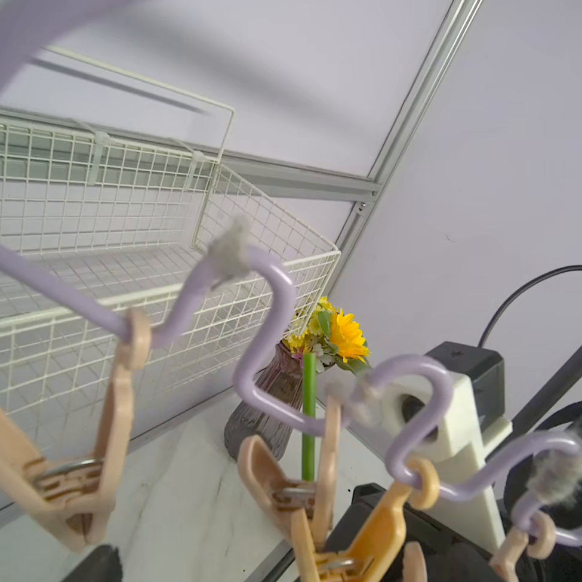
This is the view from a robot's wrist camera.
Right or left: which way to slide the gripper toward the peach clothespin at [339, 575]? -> Right.
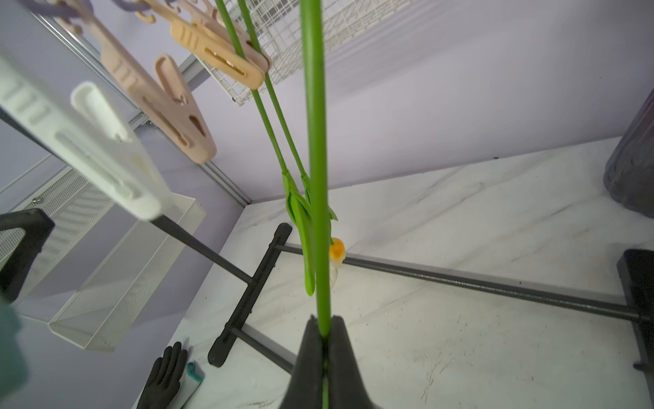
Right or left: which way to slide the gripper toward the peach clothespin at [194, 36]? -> Left.
